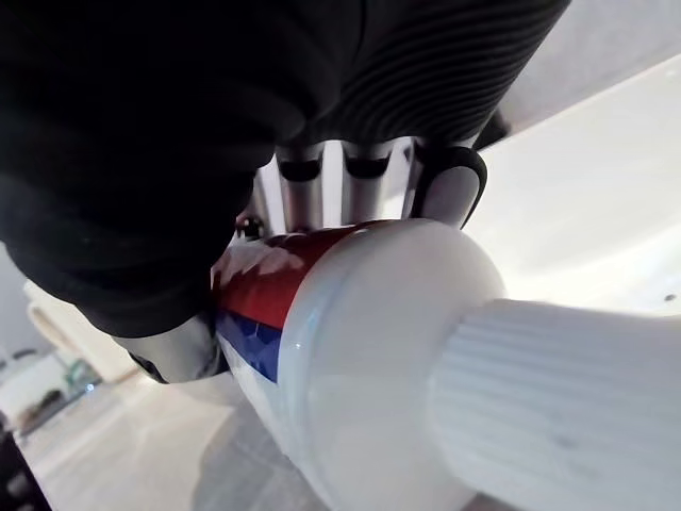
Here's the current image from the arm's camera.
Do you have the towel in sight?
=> Nope
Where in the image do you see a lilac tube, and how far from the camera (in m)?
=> The camera can't see the lilac tube from here.
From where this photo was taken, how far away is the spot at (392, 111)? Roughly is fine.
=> 0.08 m
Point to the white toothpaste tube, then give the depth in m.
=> (352, 342), 0.06 m
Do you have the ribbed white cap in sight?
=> Yep
